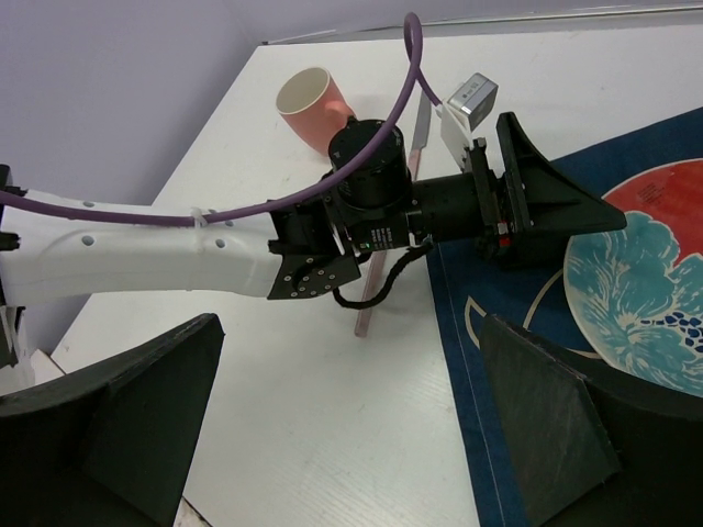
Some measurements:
**Horizontally, is the pinkish handle at x=369, y=292 to the left or right of the gripper in the frame?
A) left
B) right**
B)

**Which sideways direction should the gripper take to stay clear of the plate at x=649, y=296?
A) left
B) right**
A)

